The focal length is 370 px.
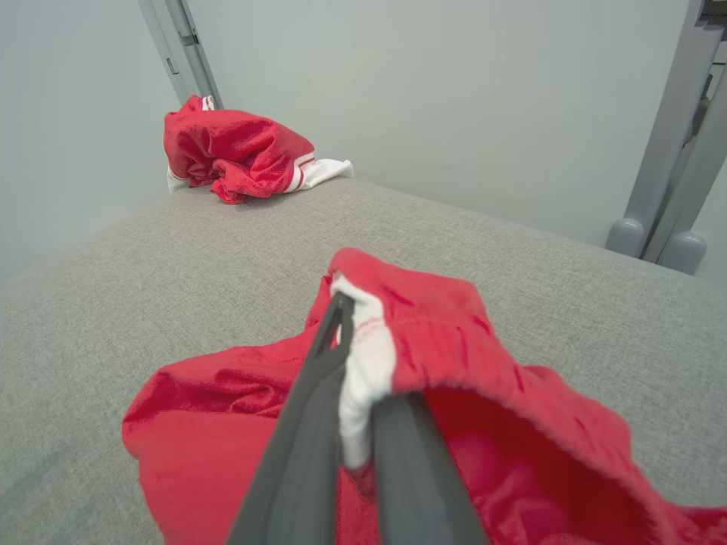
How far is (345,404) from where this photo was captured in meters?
0.069

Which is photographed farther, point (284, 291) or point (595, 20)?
point (595, 20)

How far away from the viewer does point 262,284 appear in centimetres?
29.7

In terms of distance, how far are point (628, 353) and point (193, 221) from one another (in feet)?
1.324

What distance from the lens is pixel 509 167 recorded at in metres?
0.584

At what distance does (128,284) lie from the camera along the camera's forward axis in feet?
1.083

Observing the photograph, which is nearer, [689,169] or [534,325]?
[534,325]

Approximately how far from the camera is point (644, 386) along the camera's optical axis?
0.195m

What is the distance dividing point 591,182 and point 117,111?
0.932 m

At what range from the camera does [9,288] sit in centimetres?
37.2

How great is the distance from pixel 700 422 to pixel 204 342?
28.3 centimetres

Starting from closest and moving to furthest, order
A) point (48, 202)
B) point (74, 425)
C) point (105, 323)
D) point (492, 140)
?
point (74, 425) < point (105, 323) < point (492, 140) < point (48, 202)

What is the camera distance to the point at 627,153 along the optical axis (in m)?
0.474

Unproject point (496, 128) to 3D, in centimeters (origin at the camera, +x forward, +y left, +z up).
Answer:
(56.3, -19.8, 21.5)

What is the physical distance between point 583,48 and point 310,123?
1.764 feet

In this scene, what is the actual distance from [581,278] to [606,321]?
1.71 inches

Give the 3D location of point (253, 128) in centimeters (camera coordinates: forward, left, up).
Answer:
(41.3, 12.4, 16.3)

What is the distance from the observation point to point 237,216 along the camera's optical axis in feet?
1.307

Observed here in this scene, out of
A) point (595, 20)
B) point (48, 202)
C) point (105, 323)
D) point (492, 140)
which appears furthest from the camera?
point (48, 202)

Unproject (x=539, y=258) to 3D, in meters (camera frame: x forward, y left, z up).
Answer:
(0.291, -0.134, 0.011)

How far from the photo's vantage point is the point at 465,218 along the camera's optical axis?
0.359 meters
